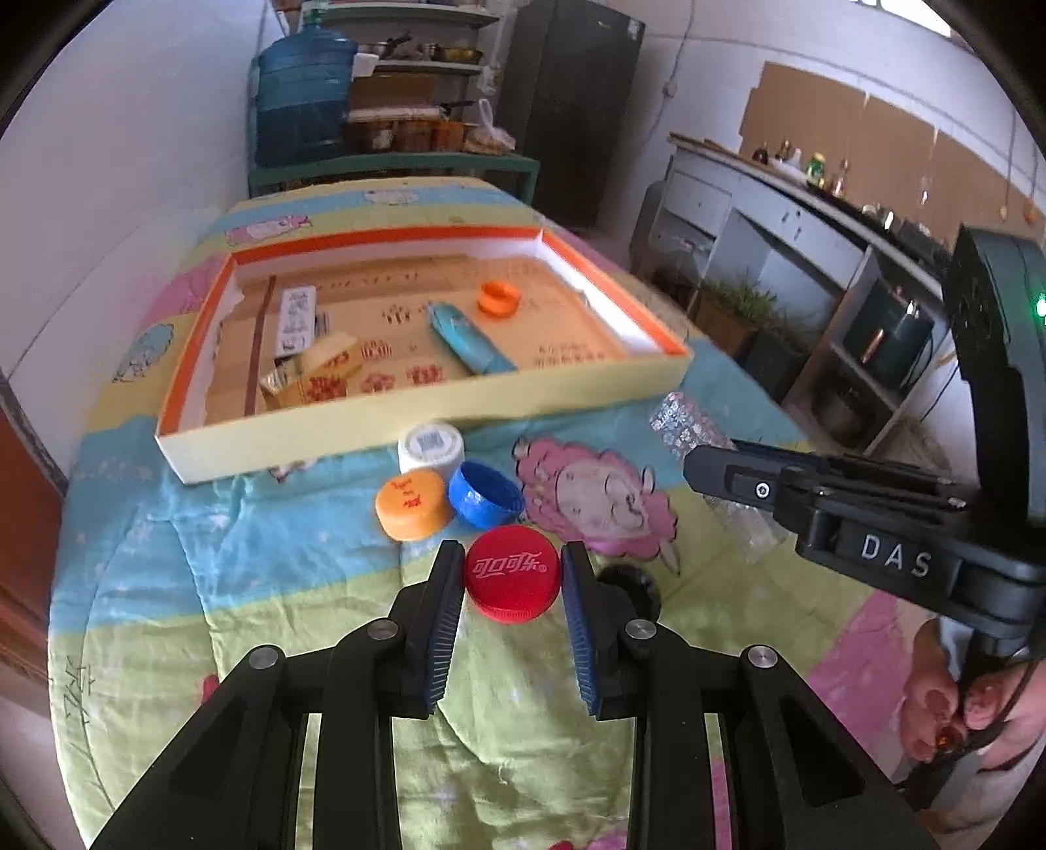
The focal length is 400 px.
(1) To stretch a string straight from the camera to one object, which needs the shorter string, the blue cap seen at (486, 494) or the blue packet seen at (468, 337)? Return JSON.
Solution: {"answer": "the blue cap"}
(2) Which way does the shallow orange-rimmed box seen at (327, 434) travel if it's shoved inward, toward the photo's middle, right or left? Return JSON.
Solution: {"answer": "right"}
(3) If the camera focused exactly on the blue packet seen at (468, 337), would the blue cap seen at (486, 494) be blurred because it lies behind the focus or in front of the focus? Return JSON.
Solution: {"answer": "in front of the focus"}
